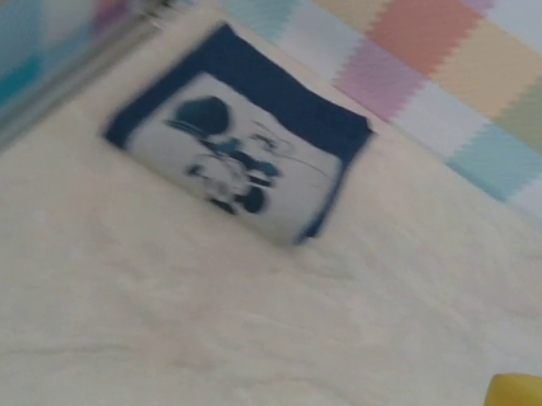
quick q: the point at (449, 265) under 10 inches from the cam? Write 1 for yes and 0 for no.
0
How far off is the point at (263, 37) from whoever took this picture? Tell me briefly.
25.1 inches, roughly.
what is distance between the point at (449, 265) and the point at (463, 273)
Tell me briefly.
About 0.7 inches, straight-line.
